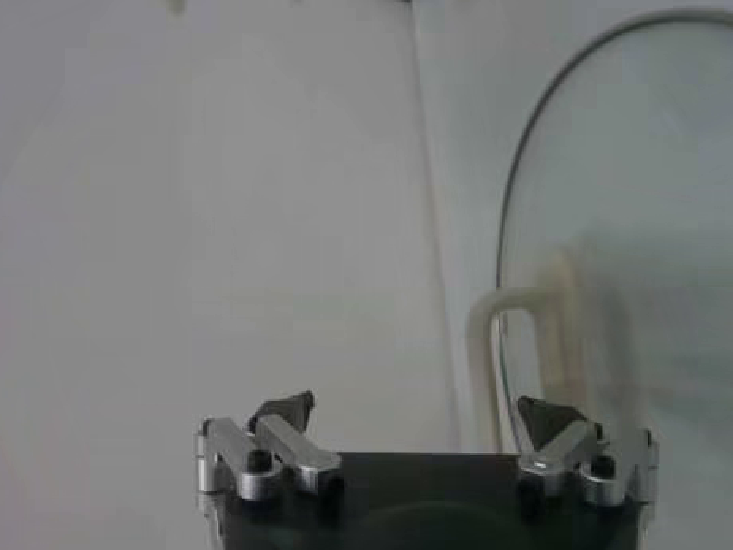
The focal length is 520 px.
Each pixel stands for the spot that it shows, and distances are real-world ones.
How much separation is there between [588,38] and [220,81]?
15.27 inches

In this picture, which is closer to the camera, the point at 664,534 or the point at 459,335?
the point at 664,534

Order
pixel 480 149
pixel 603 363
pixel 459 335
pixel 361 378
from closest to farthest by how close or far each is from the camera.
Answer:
pixel 603 363, pixel 480 149, pixel 459 335, pixel 361 378

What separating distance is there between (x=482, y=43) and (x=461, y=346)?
26.7 centimetres

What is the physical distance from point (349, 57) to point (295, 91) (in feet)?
0.213

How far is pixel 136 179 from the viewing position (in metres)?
0.516

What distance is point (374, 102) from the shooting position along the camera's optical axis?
1.747ft

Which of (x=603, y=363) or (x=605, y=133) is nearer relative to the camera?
(x=605, y=133)

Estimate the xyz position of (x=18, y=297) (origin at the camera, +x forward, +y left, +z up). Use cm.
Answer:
(50.6, 32.7, -2.1)

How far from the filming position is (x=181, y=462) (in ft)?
1.703

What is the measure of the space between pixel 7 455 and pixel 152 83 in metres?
0.379

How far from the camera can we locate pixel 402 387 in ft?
1.766

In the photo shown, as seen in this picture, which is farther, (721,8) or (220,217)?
(220,217)

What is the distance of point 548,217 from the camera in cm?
29.5

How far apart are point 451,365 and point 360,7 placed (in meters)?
0.379

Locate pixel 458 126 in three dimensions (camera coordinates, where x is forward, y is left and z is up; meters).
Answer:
(0.425, -0.076, 0.122)

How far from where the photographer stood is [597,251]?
0.819ft

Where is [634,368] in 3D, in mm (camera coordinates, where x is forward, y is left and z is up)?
(231, -123, -43)

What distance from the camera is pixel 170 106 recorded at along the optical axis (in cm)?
51.9

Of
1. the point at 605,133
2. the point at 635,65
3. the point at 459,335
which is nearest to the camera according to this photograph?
the point at 635,65

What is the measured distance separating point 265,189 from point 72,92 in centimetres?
20.1

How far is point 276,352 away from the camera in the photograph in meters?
0.527

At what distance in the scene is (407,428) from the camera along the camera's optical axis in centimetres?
53.9
